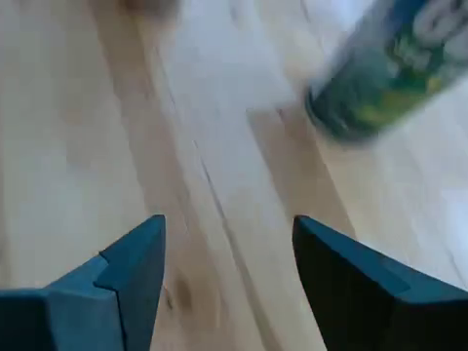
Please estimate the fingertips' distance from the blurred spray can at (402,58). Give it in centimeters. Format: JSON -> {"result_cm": 12.9}
